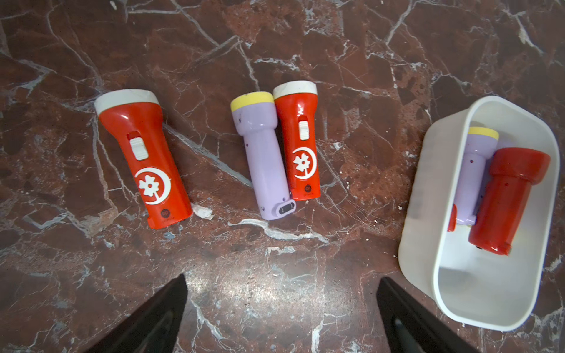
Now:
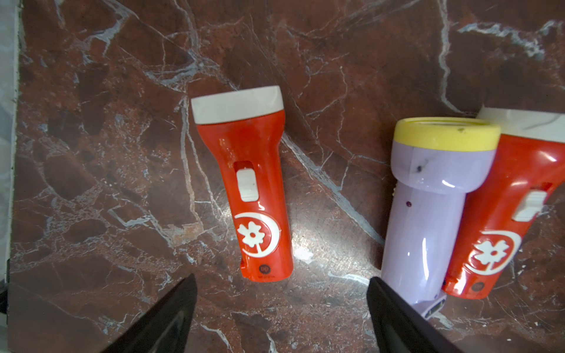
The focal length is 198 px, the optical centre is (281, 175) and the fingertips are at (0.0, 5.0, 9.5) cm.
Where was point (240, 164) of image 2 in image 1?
[131, 135]
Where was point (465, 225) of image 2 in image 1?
[286, 153]
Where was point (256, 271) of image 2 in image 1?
[159, 217]
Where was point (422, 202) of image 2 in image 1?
[251, 140]
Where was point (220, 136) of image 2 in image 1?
[113, 117]
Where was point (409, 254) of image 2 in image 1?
[257, 175]
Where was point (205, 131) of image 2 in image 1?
[102, 117]
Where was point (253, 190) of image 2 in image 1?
[143, 151]
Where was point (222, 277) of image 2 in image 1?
[140, 254]
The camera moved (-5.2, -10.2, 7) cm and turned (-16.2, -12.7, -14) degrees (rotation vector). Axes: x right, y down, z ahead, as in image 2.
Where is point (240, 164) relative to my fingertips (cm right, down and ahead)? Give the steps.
In image 1: (131, 135)
Lens distortion: small
Corrected for the turn = (131, 135) rotated by (16.2, 12.7, 14) degrees = (198, 50)
Disparity in y = 50 − 164 = -114 px
Pixels from centre = 50 − 175 = -125 px
Depth = (focal length × move down − pixels from centre × move ahead) ÷ disparity = (198 × (-10.2) − (-125) × 7) ÷ (-114) = (-2019.6 − (-875)) ÷ (-114) = -1144.6 ÷ (-114) = 10.0 cm
Right of the camera = (x − centre x) × depth ÷ focal length = (240 − 281) × 10.0 ÷ 198 = -2.1 cm
Down from the camera = (y − centre y) × depth ÷ focal length = (164 − 175) × 10.0 ÷ 198 = -0.6 cm
Offset = (right, down, depth) − fingertips = (-2.1, -0.6, 10.0) − (0.0, 5.0, 9.5) = (-2.1, -5.6, 0.5) cm
Would the fingertips close on that exact spot? no
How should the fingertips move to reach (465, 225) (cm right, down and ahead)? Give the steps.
In image 1: (286, 153)
Lens distortion: small
Corrected for the turn = (286, 153) rotated by (16.2, 12.7, 14) degrees = (346, 99)
Disparity in y = 99 − 225 = -126 px
Pixels from centre = 99 − 175 = -76 px
Depth = (focal length × move down − pixels from centre × move ahead) ÷ disparity = (198 × (-10.2) − (-76) × 7) ÷ (-126) = (-2019.6 − (-532)) ÷ (-126) = -1487.6 ÷ (-126) = 11.8 cm
Right of the camera ≈ 11.1 cm
Down from the camera ≈ 2.8 cm
Offset = (right, down, depth) − fingertips = (11.1, 2.8, 11.8) − (0.0, 5.0, 9.5) = (11.1, -2.2, 2.3) cm
Would the fingertips close on that exact spot? no
